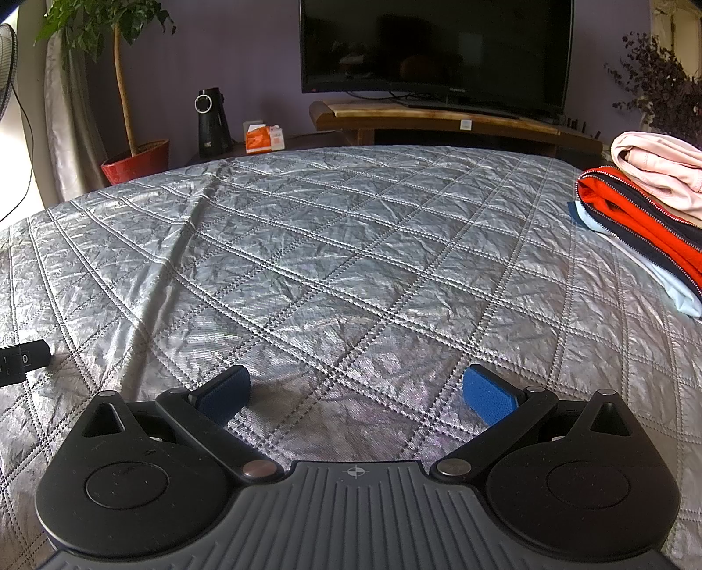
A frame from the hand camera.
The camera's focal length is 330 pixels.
The surface at 462,243 is more remote from the camera than the surface at 329,444 by 13.0 cm.
Taking depth into account, the surface at 450,129 and the surface at 190,38 are 108.3 cm apart.
Straight-line distance, the surface at 381,97 to the surface at 332,162: 93.6 cm.
